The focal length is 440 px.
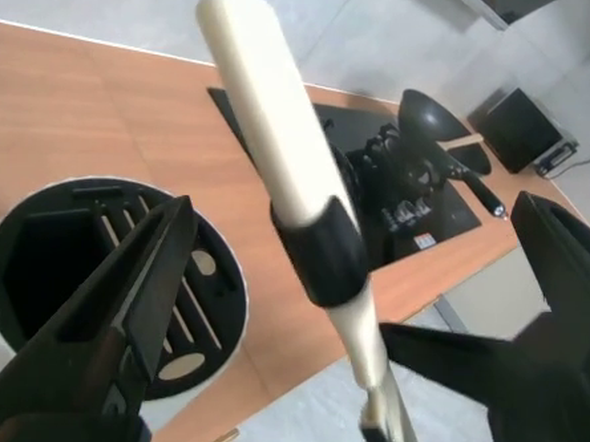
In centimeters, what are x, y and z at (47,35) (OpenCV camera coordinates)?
(-33.3, -25.1, 59.7)

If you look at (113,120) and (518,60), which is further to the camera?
(518,60)

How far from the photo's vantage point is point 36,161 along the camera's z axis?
1.538 feet

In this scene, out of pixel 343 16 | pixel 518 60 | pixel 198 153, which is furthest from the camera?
pixel 518 60

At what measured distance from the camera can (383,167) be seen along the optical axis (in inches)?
35.63

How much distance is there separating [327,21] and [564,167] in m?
1.59

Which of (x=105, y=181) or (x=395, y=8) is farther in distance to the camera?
(x=395, y=8)

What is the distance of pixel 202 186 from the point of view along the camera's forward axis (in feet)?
1.98

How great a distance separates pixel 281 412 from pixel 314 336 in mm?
941

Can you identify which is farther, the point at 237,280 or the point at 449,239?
the point at 449,239

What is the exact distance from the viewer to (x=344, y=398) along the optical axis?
1578mm

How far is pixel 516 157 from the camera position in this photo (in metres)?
1.65

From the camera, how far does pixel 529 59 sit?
62.15 inches

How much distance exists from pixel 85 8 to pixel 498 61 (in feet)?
4.43

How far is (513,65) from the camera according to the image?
156.6cm

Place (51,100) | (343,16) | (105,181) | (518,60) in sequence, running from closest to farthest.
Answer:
(105,181), (51,100), (343,16), (518,60)

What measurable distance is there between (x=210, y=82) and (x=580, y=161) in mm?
1864

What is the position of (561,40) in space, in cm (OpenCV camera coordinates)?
(103.3, -70.2, 158.5)

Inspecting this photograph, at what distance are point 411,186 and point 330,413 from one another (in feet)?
3.23

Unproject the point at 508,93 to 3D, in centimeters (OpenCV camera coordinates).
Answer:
(91.4, -54.8, 177.5)

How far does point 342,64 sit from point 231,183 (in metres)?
0.59

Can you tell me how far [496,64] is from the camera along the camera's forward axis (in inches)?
58.68

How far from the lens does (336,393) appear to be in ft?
5.14
